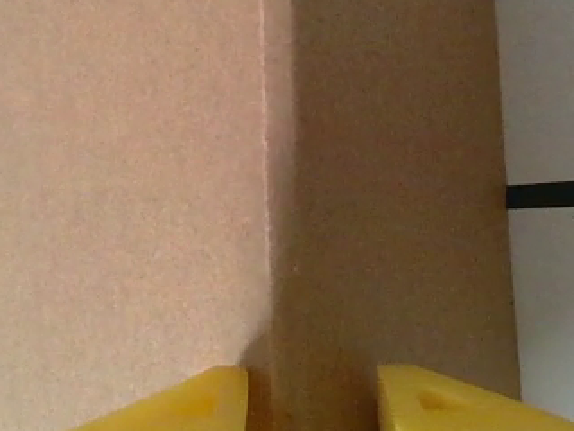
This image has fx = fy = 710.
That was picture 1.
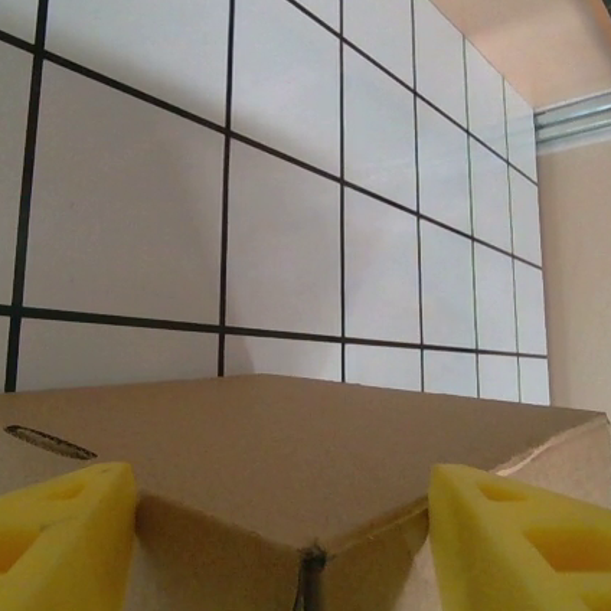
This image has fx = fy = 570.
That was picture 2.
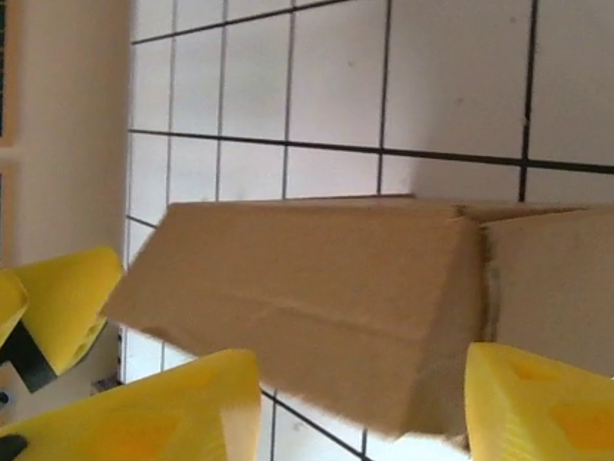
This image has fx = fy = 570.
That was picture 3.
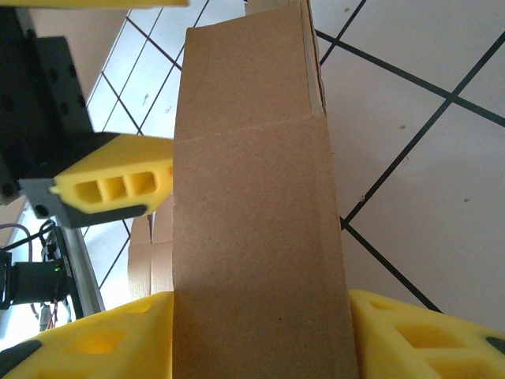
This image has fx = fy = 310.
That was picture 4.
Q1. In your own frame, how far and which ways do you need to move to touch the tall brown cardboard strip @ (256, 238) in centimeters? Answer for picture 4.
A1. 0 to the left, 2 up, 0 forward

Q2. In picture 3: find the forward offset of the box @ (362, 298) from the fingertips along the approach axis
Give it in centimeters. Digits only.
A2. 4

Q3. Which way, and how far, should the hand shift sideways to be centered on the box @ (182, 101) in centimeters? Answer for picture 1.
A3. 2 to the left

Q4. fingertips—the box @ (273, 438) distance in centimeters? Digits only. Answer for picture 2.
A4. 5

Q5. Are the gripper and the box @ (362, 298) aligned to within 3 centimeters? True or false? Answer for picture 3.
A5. true

